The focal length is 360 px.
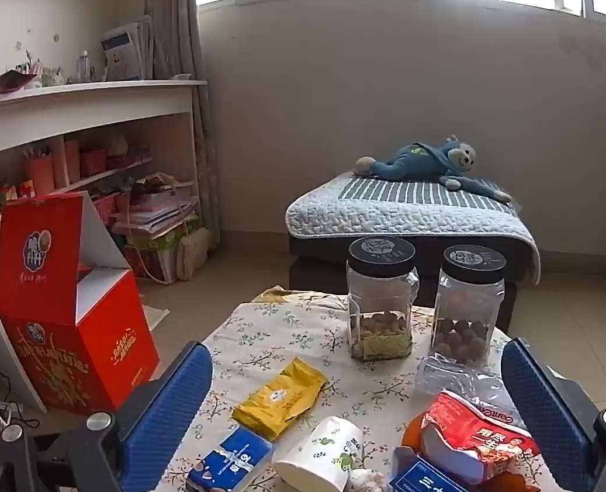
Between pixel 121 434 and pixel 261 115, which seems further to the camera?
pixel 261 115

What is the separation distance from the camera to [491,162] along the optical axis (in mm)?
1165

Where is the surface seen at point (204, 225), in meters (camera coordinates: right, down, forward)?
(-0.413, -0.085, 1.468)

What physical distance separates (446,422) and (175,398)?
1.122 ft

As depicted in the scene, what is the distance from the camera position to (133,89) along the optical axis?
3.074 feet

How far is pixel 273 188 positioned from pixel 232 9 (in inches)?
30.57

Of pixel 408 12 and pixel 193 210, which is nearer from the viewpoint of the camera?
pixel 408 12

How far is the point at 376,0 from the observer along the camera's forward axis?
1069 mm

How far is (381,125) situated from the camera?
1239mm

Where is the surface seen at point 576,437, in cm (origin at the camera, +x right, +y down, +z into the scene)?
(6.1, 4.6, 5.7)

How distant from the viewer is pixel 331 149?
132.5 centimetres

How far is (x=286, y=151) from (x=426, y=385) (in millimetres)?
1125

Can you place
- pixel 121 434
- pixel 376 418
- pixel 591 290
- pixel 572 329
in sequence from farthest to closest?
pixel 591 290 > pixel 572 329 > pixel 376 418 > pixel 121 434

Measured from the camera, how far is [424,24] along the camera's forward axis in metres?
1.05

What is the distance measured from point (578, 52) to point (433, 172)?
0.80 m

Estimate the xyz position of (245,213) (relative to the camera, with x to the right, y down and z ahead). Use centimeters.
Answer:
(-24.6, -13.7, 152.6)

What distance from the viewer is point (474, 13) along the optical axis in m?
0.98

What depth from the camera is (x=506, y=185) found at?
3.857ft

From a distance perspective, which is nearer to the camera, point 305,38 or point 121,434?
point 121,434

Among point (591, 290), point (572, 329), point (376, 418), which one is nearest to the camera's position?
point (376, 418)

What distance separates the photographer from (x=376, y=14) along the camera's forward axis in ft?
3.58

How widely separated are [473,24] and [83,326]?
4.721ft

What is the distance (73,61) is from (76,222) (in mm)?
880
